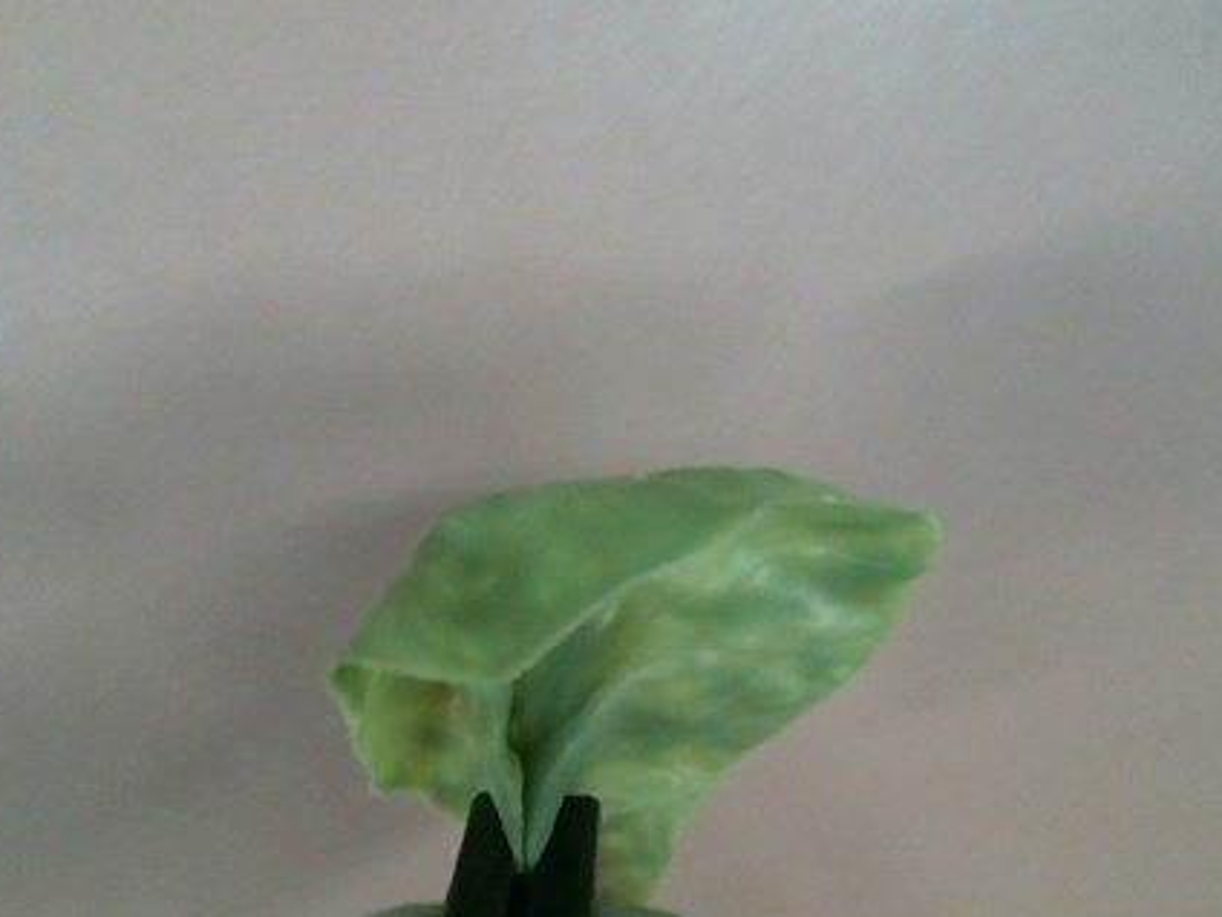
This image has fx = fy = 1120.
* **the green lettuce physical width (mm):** 66
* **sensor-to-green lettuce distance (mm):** 152
